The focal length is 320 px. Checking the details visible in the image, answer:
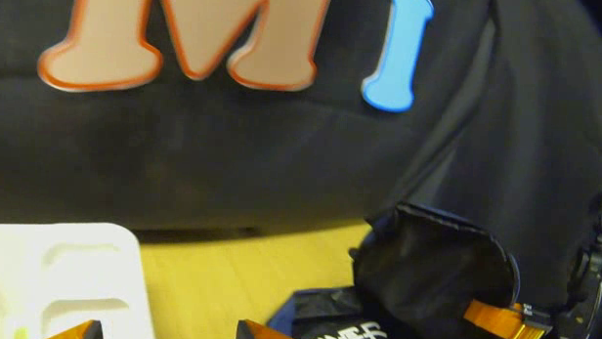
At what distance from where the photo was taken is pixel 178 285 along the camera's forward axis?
1.437ft

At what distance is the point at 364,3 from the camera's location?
43.9 centimetres

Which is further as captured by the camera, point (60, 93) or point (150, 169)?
point (150, 169)

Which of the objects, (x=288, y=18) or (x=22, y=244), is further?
(x=288, y=18)

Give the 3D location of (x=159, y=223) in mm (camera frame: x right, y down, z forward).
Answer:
(-232, 103, 473)

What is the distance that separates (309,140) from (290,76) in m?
0.144

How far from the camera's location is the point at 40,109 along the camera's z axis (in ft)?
0.835

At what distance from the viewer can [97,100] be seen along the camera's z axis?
292 millimetres

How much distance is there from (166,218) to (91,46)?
13.24 inches

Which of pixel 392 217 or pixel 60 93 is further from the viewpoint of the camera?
pixel 392 217

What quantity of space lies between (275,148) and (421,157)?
510mm

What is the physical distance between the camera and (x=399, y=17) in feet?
1.606

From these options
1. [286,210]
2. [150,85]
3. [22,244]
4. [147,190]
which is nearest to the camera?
[22,244]

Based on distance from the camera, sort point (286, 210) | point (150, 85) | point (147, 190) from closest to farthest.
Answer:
point (150, 85) < point (147, 190) < point (286, 210)

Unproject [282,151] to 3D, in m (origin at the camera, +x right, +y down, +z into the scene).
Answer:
(-0.030, -0.033, 0.526)

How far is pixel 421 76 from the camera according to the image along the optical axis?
62.7cm

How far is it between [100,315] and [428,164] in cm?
91.0

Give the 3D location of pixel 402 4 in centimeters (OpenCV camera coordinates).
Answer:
(22.1, -32.9, 47.9)

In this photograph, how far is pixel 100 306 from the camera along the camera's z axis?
218 millimetres

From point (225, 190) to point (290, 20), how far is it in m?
0.321

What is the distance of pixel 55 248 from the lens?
0.229 metres

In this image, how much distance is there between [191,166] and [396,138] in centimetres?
47.2

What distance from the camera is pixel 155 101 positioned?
341 millimetres
